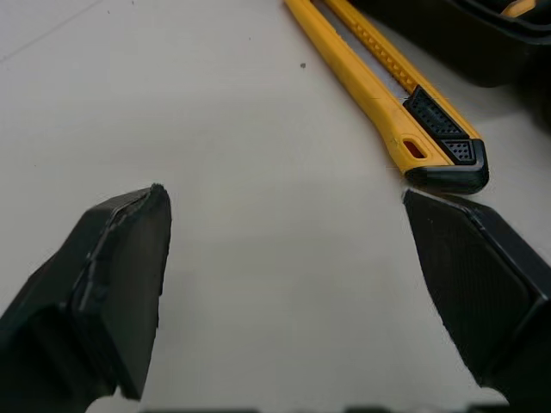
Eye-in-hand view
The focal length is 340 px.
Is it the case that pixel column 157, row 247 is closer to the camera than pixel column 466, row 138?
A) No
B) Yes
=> B)
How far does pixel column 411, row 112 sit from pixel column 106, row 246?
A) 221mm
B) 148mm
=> B)
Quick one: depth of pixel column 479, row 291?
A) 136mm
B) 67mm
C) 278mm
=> B)
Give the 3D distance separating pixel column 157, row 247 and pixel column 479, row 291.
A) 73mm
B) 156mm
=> A)
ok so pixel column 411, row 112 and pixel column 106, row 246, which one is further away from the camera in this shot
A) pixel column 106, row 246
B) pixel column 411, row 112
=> B)
